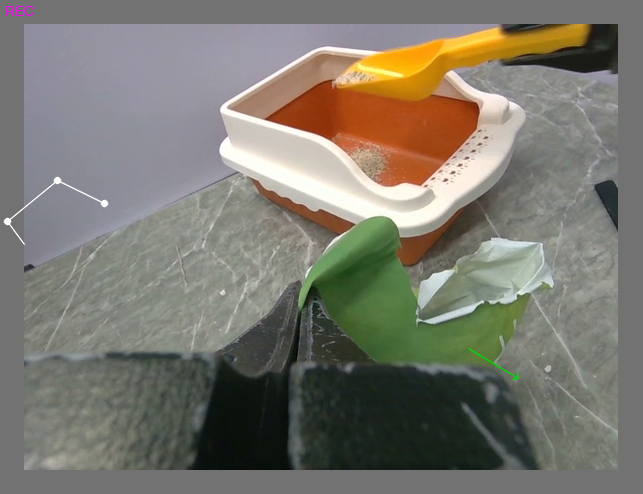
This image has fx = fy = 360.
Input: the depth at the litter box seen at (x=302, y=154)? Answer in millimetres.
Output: 441 millimetres.
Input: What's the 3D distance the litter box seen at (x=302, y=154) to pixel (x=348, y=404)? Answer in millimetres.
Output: 429 millimetres.
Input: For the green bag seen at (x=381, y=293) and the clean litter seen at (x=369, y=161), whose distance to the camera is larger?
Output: The clean litter.
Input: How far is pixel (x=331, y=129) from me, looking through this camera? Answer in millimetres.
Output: 709 millimetres.
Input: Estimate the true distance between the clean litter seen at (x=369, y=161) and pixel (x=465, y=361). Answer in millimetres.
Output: 497 millimetres.
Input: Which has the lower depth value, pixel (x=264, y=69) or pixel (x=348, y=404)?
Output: Pixel (x=348, y=404).
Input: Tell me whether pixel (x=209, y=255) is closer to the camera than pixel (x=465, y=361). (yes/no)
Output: No.
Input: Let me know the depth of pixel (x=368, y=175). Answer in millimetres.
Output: 605 millimetres.
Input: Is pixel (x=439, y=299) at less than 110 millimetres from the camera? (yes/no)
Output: No.
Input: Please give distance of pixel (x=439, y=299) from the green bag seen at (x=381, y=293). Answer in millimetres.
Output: 35 millimetres.
